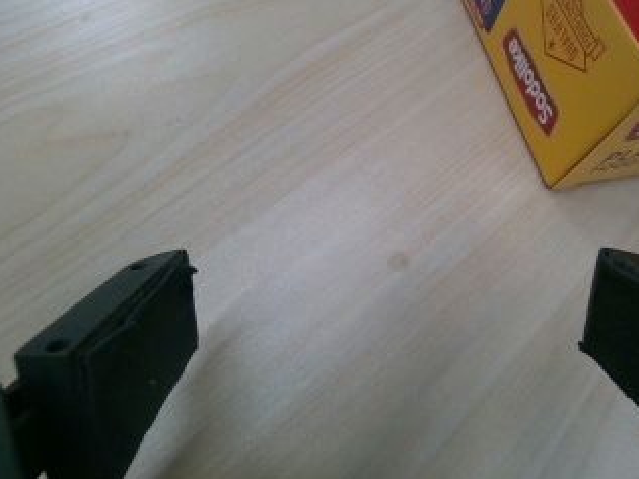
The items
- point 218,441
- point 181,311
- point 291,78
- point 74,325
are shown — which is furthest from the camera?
point 291,78

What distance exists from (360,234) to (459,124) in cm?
5.9

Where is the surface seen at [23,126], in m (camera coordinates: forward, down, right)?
(0.143, -0.035, -0.092)

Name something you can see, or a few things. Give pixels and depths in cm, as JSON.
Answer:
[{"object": "box", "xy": [627, 88], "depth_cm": 11.3}]

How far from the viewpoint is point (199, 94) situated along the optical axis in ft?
0.50

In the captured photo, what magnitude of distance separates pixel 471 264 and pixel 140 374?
0.10 m

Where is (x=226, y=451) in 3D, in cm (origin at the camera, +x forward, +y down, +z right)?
(11.3, 5.4, -2.4)

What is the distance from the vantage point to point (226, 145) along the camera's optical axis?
146mm

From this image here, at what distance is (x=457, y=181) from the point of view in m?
0.15

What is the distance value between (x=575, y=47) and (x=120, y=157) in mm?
144

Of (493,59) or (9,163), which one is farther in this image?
(493,59)

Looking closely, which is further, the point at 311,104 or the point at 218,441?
the point at 311,104

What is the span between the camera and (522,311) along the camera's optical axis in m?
0.13

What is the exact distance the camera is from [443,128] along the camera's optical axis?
0.513 ft

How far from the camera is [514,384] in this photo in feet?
0.41

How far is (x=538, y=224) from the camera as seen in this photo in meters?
0.14

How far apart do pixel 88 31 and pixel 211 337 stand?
11.9cm

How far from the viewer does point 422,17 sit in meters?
0.18
